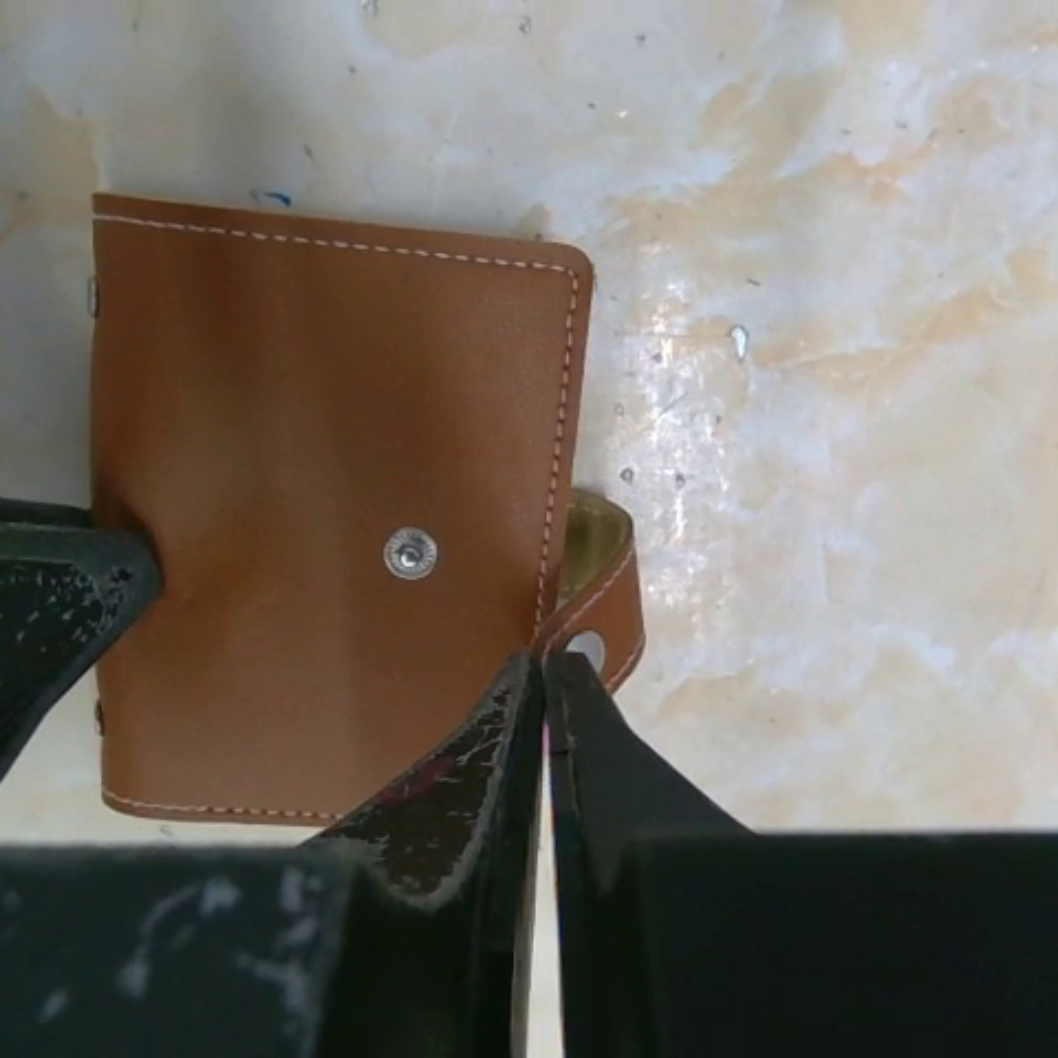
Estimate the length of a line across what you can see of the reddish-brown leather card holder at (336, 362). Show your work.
Real span ≈ 9.0 cm
Edges: (95, 509), (616, 509)
Span in the image = 616 - 95 = 521 px
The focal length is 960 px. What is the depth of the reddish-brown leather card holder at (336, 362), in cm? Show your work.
Distance = focal length * real span / span in the image = 960 * 9.0 / 521 = 16.6 cm
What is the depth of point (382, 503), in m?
0.163
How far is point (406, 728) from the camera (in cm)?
17.5
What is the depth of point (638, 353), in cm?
17.3
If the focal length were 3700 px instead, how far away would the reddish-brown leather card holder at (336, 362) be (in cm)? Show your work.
Distance = focal length * real span / span in the image = 3700 * 9.0 / 521 = 63.9 cm
